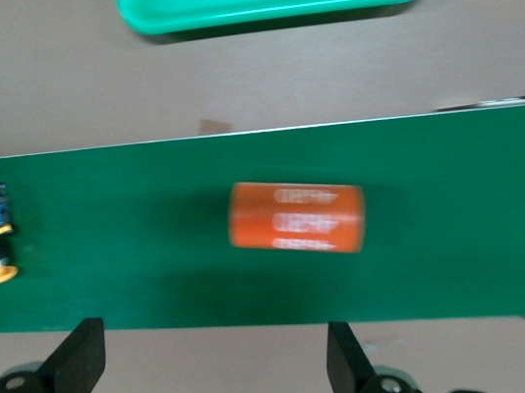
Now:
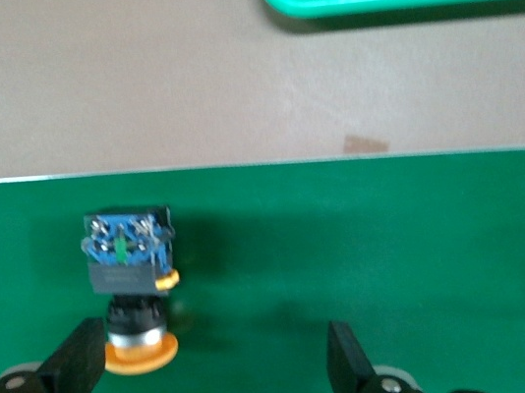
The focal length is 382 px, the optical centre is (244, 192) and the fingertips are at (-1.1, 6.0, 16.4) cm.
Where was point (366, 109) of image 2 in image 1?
[212, 99]
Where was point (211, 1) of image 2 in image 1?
[93, 22]
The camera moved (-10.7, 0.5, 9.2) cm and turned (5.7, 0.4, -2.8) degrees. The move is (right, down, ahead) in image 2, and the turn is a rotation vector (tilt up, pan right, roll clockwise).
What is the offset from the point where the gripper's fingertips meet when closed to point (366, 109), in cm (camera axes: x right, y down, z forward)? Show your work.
In image 1: (212, 99)
Lens distortion: small
With the camera's turn undone = (212, 99) rotated by (-5.7, -0.4, 2.8) degrees = (214, 137)
Disparity in x = 214 - 366 = -152 px
Pixels from centre = 214 - 244 = -30 px
Depth = (focal length * move right - pixels from centre * move ahead) / disparity = (382 * (-10.7) - (-30) * 9.2) / (-152) = (-4087.4 - (-276)) / (-152) = -3811.4 / (-152) = 25.1 cm
Right of the camera = (x - centre x) * depth / focal length = (366 - 244) * 25.1 / 382 = 8.0 cm
Down from the camera = (y - centre y) * depth / focal length = (109 - 192) * 25.1 / 382 = -5.5 cm
From the fingertips = (right, down, depth) - fingertips = (8.0, -5.5, 25.1) - (-1.1, 6.0, 16.4) = (9.1, -11.5, 8.7) cm
If I closed now, would that point be between the fingertips? no
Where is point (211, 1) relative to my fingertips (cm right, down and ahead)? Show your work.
In image 1: (93, 22)
Lens distortion: small
With the camera's turn undone = (93, 22) rotated by (-5.7, -0.4, 2.8) degrees = (103, 58)
Disparity in x = 103 - 211 = -108 px
Pixels from centre = 103 - 244 = -141 px
Depth = (focal length * move right - pixels from centre * move ahead) / disparity = (382 * (-10.7) - (-141) * 9.2) / (-108) = (-4087.4 - (-1297.2)) / (-108) = -2790.2 / (-108) = 25.8 cm
Right of the camera = (x - centre x) * depth / focal length = (211 - 244) * 25.8 / 382 = -2.2 cm
Down from the camera = (y - centre y) * depth / focal length = (1 - 192) * 25.8 / 382 = -12.9 cm
From the fingertips = (right, down, depth) - fingertips = (-2.2, -12.9, 25.8) - (-1.1, 6.0, 16.4) = (-1.1, -18.9, 9.4) cm
If I closed now, would that point be between the fingertips? no
